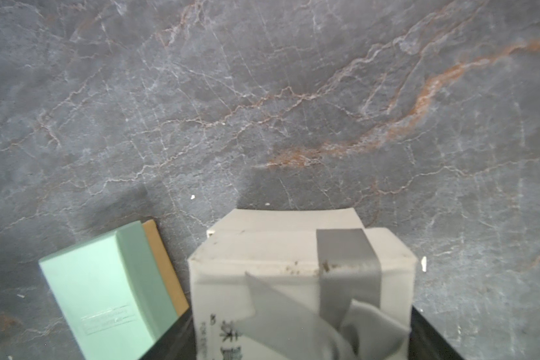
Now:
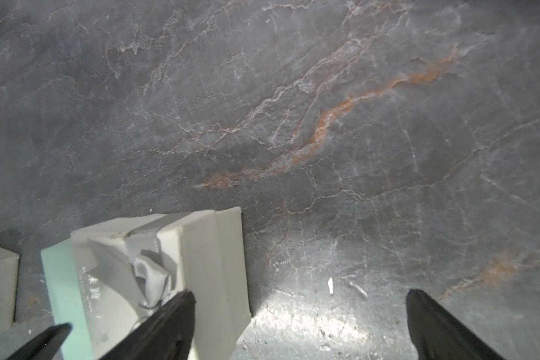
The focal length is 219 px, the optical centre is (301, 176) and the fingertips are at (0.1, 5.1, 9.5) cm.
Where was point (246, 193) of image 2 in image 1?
[327, 173]
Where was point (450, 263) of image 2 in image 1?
out of view
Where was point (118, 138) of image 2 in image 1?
[132, 102]
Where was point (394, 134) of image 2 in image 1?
[505, 106]
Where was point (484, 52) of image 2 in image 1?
out of view
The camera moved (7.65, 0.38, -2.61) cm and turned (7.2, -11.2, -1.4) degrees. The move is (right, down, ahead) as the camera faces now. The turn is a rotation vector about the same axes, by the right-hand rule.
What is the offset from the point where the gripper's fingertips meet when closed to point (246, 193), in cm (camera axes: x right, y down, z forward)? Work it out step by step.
Same point in image 1: (327, 173)
Lens distortion: small
Without the rotation = (327, 173) rotated by (-7.2, 11.2, 1.4) degrees = (372, 202)
Shift in x = 372 - 246 = 126 px
Pixels from centre = 372 - 301 = 71 px
Depth = (focal length × move right - pixels from centre × move ahead) / shift = (219 × 7.65 - 71 × (-2.61)) / 126 = (1675.35 - (-185.31)) / 126 = 1860.66 / 126 = 14.8 cm
Right of the camera ≈ -3.8 cm
Down from the camera ≈ 1.0 cm
Offset = (right, down, depth) - fingertips = (-3.8, 1.0, 14.8) - (0.1, 5.1, 9.5) = (-3.9, -4.1, 5.3) cm
Between the fingers? no
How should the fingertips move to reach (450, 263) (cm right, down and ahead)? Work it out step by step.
Same point in image 1: out of view, so can't triangulate
Estimated depth ≈ 11.4 cm
Right of the camera ≈ 7.7 cm
Down from the camera ≈ 4.2 cm
Offset = (right, down, depth) - fingertips = (7.7, 4.2, 11.4) - (0.1, 5.1, 9.5) = (7.6, -0.9, 1.9) cm
Between the fingers? no
